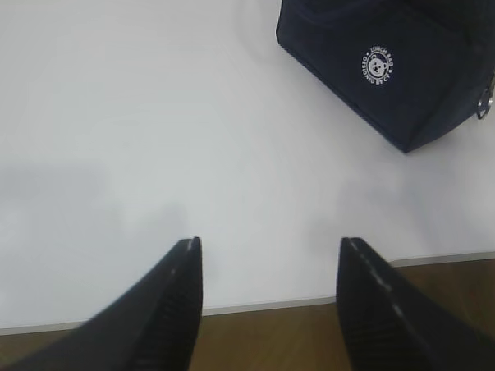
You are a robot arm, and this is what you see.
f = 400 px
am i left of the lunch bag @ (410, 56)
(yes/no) yes
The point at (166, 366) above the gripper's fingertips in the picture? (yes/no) no
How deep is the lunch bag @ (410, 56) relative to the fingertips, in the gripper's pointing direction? 21.7 cm
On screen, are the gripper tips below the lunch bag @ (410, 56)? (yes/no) yes
